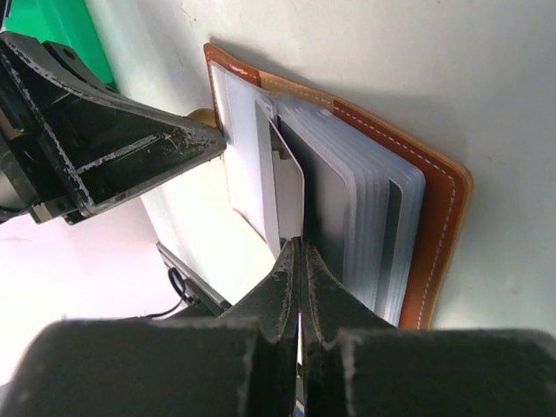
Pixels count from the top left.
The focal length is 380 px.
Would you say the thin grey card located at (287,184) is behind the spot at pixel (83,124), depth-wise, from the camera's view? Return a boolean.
False
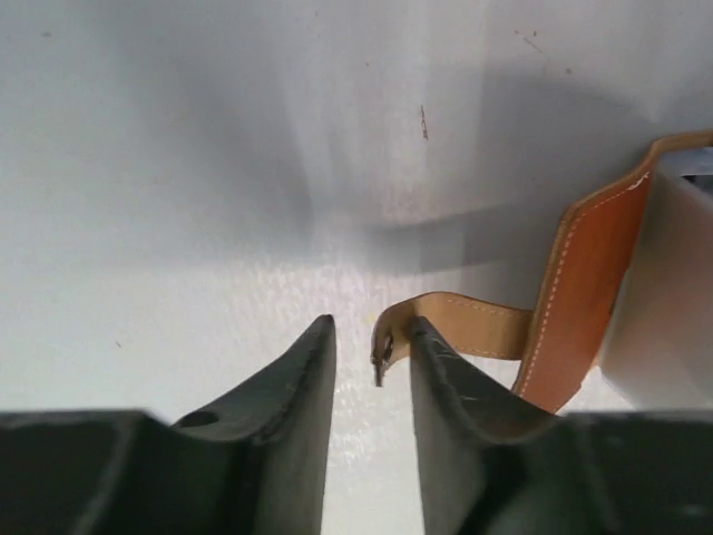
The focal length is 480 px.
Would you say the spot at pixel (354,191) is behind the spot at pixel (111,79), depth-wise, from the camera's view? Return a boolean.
True
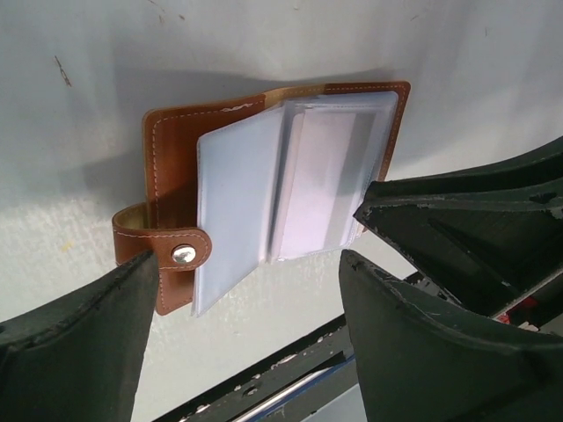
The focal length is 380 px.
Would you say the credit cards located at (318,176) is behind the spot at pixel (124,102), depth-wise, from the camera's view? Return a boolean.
True
